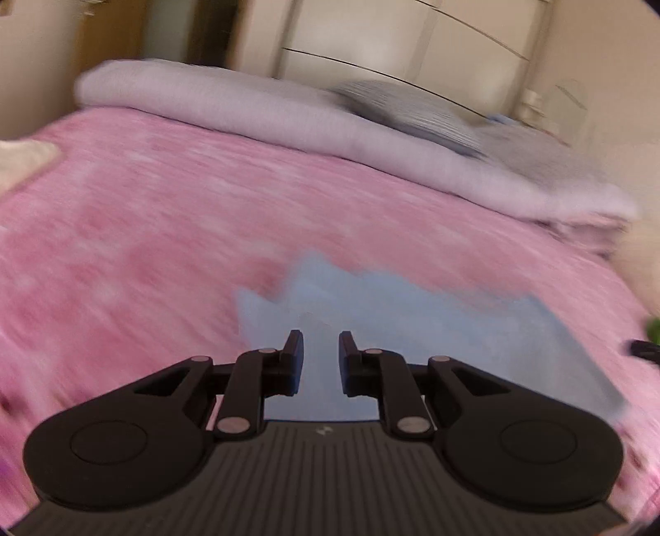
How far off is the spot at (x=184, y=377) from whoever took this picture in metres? 0.08 meters
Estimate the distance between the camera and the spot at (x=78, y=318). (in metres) 0.20 meters
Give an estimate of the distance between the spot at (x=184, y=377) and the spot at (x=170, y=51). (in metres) 3.45 meters
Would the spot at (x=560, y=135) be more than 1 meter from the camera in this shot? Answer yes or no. Yes
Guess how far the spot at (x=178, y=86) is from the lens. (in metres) 0.60 meters
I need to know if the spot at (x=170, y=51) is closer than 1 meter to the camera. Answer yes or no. No
